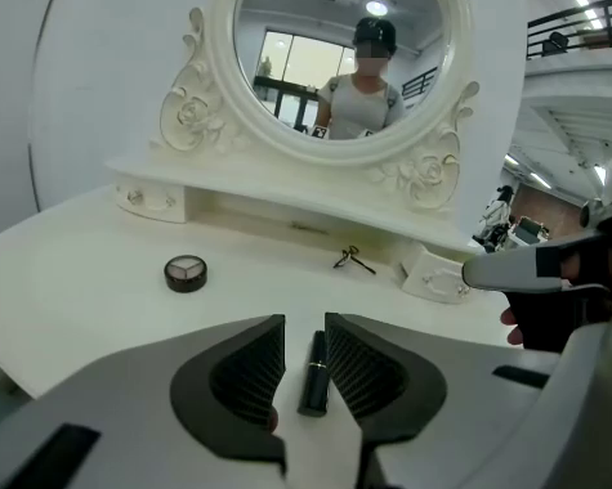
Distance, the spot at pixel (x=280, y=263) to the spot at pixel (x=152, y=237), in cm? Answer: The distance is about 20.4 cm.
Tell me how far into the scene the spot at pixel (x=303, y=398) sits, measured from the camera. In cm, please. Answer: Close to 13.3 cm.
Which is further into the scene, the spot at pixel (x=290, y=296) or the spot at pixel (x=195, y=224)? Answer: It would be the spot at pixel (x=195, y=224).
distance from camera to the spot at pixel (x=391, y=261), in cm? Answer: Approximately 36.4 cm.
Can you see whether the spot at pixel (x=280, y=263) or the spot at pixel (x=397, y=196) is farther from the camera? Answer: Looks like the spot at pixel (x=397, y=196).
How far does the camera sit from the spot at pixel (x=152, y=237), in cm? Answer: Roughly 25.9 cm.
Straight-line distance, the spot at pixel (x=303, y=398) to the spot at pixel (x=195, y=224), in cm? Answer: Roughly 31.1 cm.
